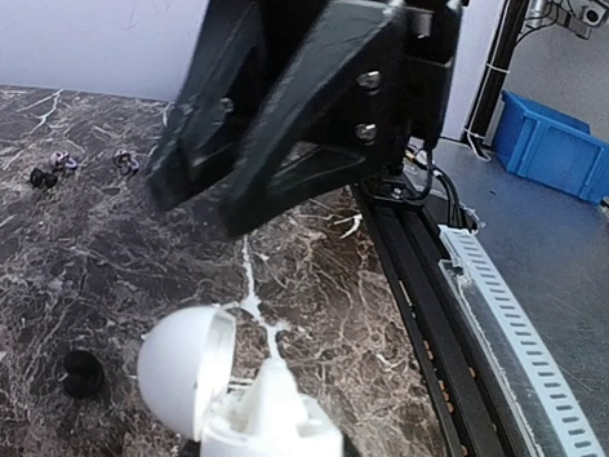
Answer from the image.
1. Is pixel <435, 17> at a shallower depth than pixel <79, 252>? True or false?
true
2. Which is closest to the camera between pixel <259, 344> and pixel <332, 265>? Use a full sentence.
Between pixel <259, 344> and pixel <332, 265>, the one closer to the camera is pixel <259, 344>.
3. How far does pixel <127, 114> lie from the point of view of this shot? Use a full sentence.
The z-distance from the camera to pixel <127, 114> is 53.7 centimetres.
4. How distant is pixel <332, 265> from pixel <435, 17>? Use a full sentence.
Measured in 3D, the distance from pixel <435, 17> to pixel <332, 265> is 24.6 centimetres.
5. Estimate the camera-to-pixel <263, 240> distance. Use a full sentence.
The range from the camera to pixel <263, 240> is 36.4 centimetres.
